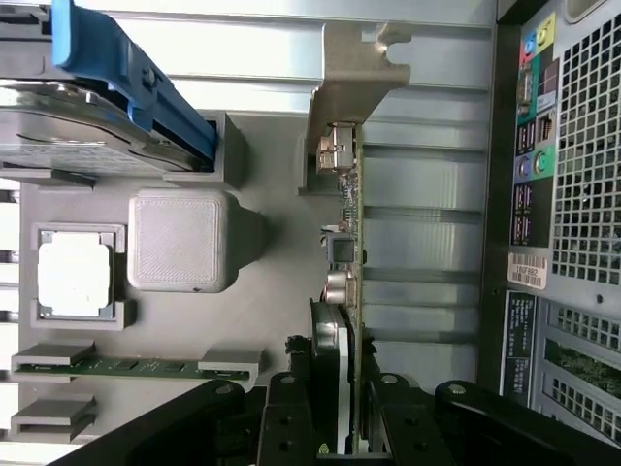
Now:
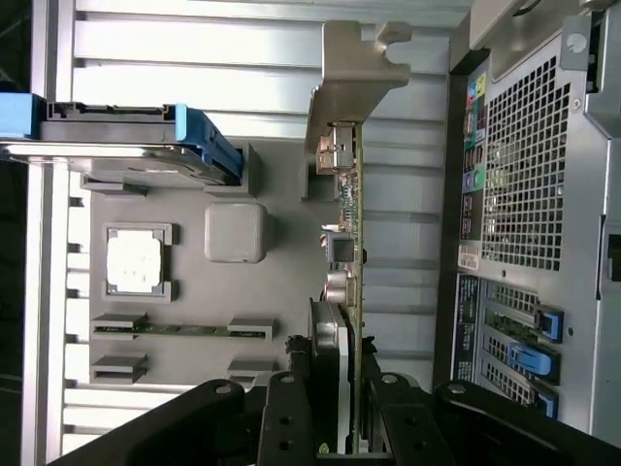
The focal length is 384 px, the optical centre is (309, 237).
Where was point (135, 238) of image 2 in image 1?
[76, 243]
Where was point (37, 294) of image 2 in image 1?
out of view
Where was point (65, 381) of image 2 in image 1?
out of view
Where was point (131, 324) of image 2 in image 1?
[68, 361]
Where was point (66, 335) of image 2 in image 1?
out of view
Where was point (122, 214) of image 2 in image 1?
[61, 211]
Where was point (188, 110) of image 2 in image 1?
[75, 10]
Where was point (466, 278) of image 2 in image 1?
[518, 297]
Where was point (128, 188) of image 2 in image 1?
[63, 176]
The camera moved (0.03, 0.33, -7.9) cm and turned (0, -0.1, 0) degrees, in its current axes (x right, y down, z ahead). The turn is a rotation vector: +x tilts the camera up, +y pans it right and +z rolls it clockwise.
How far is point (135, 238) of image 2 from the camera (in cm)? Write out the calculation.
Match in image 1: (76, 243)
Lens distortion: small
Without the rotation = (76, 243) rotated by (0, 0.1, 0) degrees = (77, 243)
Disparity in x = 77 - 135 = -58 px
Pixels from centre = 77 - 309 = -232 px
Depth = (focal length × move right - pixels from centre × move ahead) / disparity = (384 × 0.03 - (-232) × (-7.9)) / (-58) = (11.52 - 1832.8) / (-58) = -1821.28 / (-58) = 31.4 cm
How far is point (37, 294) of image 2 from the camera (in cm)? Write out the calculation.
Match in image 1: out of view, so can't triangulate
Estimated depth ≈ 32.8 cm
